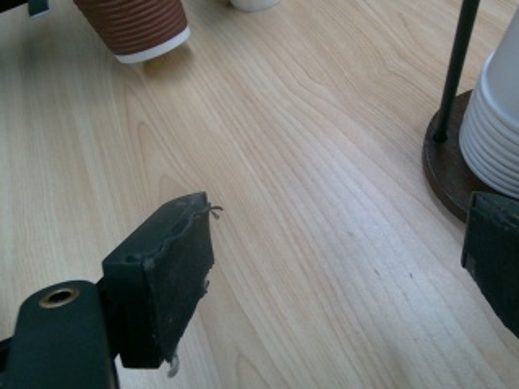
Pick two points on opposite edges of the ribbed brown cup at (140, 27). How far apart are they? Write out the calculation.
Actual size ≈ 6.2 cm
Edges: (93, 27), (185, 27)
Apparent size = 185 - 93 = 92 px
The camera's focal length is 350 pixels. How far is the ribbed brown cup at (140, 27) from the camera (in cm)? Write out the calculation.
Depth = focal length * actual size / apparent size = 350 * 6.2 / 92 = 23.6 cm
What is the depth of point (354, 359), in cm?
16.5
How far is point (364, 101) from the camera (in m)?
0.248
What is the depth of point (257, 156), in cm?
23.5
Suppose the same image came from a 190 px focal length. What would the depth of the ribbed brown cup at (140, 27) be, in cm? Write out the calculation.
Depth = focal length * actual size / apparent size = 190 * 6.2 / 92 = 12.8 cm
